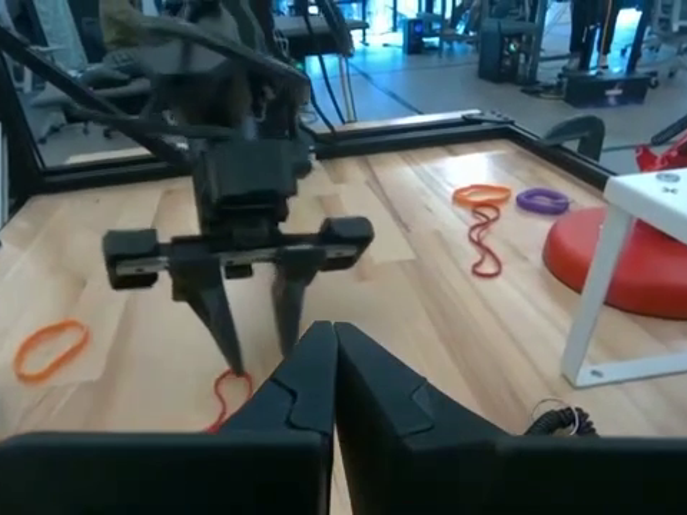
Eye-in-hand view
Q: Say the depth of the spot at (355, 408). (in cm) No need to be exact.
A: The depth is 8 cm.
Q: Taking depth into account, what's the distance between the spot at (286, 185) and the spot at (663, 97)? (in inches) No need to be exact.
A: Just about 178 in.
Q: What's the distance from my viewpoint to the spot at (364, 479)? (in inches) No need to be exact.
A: Depth: 3 in.
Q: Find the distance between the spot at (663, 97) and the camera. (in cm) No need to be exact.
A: I'd estimate 384 cm.
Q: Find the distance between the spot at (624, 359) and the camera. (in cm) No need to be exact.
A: The spot at (624, 359) sits about 33 cm away.
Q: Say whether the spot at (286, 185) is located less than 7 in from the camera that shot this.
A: No.
